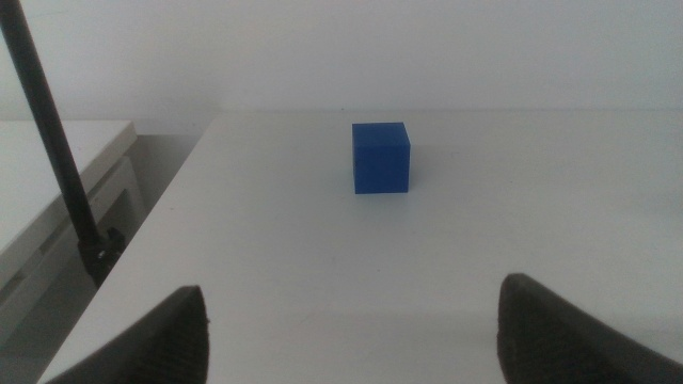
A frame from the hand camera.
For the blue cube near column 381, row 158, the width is 2.0 in.
